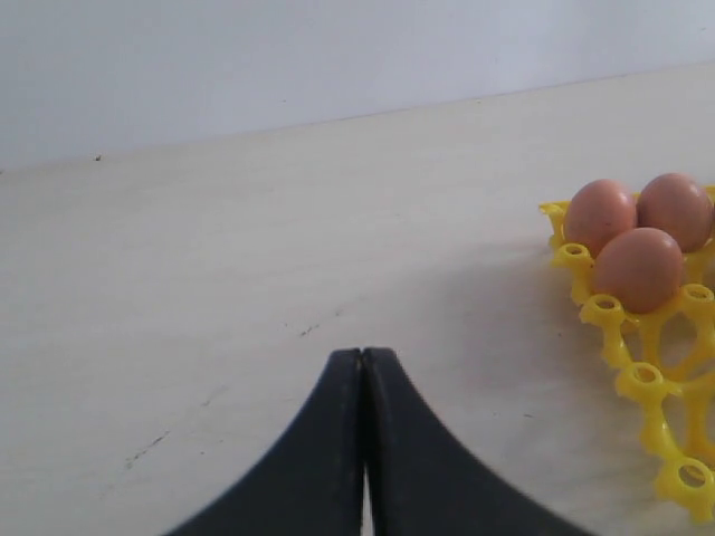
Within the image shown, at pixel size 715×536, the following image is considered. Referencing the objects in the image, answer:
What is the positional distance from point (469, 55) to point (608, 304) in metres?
0.434

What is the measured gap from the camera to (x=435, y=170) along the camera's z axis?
0.536m

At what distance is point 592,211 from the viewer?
0.336m

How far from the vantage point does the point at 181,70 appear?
602mm

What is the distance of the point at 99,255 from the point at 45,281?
46mm

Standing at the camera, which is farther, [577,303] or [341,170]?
[341,170]

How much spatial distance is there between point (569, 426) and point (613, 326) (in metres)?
0.057

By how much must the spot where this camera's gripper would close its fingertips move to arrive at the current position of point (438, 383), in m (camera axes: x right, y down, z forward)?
(0.046, 0.049, 0.198)

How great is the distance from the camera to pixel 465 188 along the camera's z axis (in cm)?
49.9

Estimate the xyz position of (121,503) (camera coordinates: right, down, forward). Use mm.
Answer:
(-118, 131, 280)

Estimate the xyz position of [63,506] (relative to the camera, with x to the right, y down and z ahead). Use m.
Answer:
(-0.149, 0.134, 0.282)

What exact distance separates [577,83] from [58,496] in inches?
26.91

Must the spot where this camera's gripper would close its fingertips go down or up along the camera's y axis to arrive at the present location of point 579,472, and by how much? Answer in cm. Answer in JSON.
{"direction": "down", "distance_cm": 7.9}

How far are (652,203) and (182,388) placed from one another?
0.310m

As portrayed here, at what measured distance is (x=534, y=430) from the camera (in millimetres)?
288

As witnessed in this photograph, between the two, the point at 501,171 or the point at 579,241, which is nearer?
the point at 579,241

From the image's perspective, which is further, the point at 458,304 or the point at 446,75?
the point at 446,75

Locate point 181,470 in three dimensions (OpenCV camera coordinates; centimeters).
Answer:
(-9.2, 12.0, 29.2)

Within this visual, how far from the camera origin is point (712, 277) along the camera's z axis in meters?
0.359

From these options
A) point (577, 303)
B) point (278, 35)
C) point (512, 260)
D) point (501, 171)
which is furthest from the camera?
point (278, 35)

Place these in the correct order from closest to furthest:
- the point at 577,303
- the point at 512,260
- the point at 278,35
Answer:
the point at 577,303 → the point at 512,260 → the point at 278,35

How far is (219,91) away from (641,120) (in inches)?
18.20

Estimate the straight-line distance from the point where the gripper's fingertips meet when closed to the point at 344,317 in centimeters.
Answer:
25.3

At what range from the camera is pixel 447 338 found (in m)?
0.345

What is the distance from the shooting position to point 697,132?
1.826 ft

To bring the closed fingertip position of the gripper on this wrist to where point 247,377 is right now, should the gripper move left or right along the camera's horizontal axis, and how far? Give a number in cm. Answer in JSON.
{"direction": "left", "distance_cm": 6.7}

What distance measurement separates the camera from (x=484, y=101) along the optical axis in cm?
67.6
